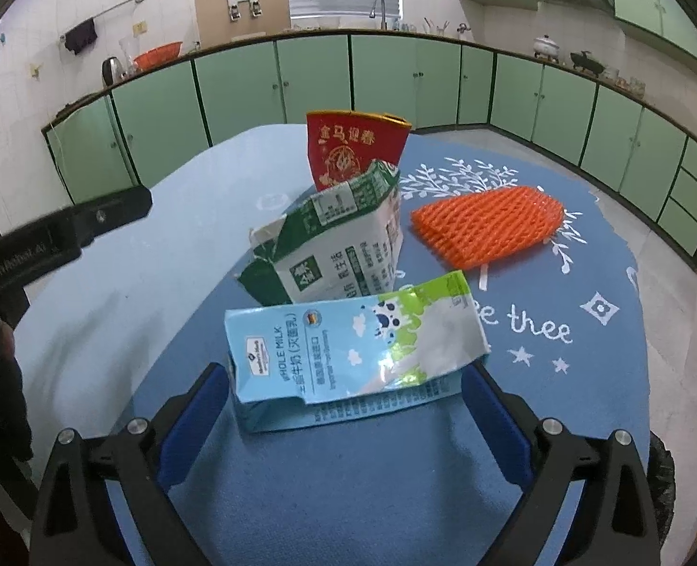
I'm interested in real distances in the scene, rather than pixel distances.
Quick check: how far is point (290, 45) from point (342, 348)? 165.9 centimetres
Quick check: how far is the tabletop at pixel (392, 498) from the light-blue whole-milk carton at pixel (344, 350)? 7.0 centimetres
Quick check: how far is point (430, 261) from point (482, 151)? 26.1 centimetres
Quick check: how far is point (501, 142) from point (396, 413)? 237.3 centimetres
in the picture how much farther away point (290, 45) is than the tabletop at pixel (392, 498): 104.1 centimetres
